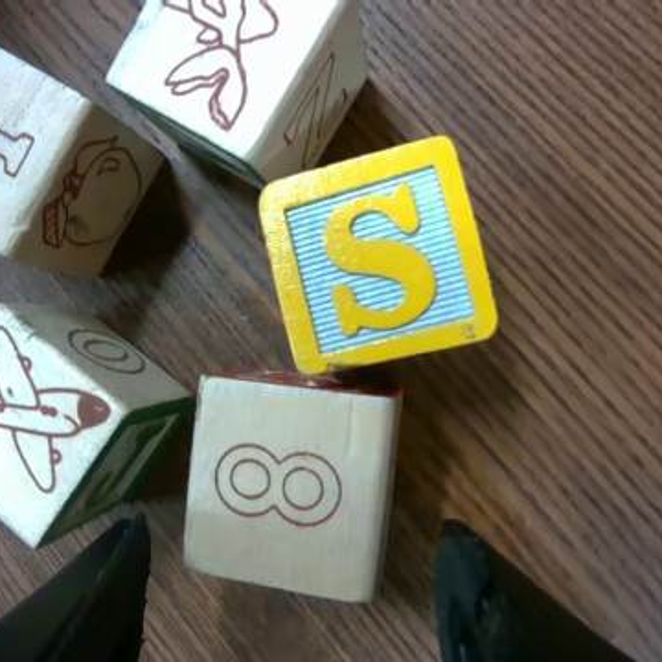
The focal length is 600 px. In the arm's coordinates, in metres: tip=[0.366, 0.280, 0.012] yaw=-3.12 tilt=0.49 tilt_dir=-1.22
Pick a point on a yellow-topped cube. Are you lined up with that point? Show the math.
Yellow-topped cube: at (374, 241)
Spot straight below the gripper: (291, 548)
Error right in the image ≈ 0.013 m
Error up in the image ≈ 0.048 m
Image right, in the arm's axes = (cos(yaw), sin(yaw)) = (cos(-3.12), sin(-3.12)) = (-1.000, -0.022)
Image up, in the arm's axes = (-sin(yaw), cos(yaw)) = (0.022, -1.000)
Move = error right * image right + error up * image up = 0.013 * (-1.000, -0.022) + 0.048 * (0.022, -1.000) = (-0.012, -0.048) m
New position = tip + move = (0.366, 0.280) + (-0.012, -0.048) = (0.354, 0.232) m
Distance to move = sqrt((-0.012)^2 + (-0.048)^2) = 0.049 m
Lined up (within 0.02 m)? 0.049 >= 0.02, so no
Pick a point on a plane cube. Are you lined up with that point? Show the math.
Plane cube: at (59, 410)
Spot straight below the gripper: (291, 548)
Error right in the image ≈ -0.038 m
Error up in the image ≈ 0.022 m
Image right, in the arm's axes = (cos(yaw), sin(yaw)) = (cos(-3.12), sin(-3.12)) = (-1.000, -0.022)
Image up, in the arm's axes = (-sin(yaw), cos(yaw)) = (0.022, -1.000)
Move = error right * image right + error up * image up = -0.038 * (-1.000, -0.022) + 0.022 * (0.022, -1.000) = (0.038, -0.021) m
New position = tip + move = (0.366, 0.280) + (0.038, -0.021) = (0.404, 0.259) m
Distance to move = sqrt(0.038^2 + (-0.021)^2) = 0.043 m
Lined up (within 0.02 m)? 0.043 >= 0.02, so no
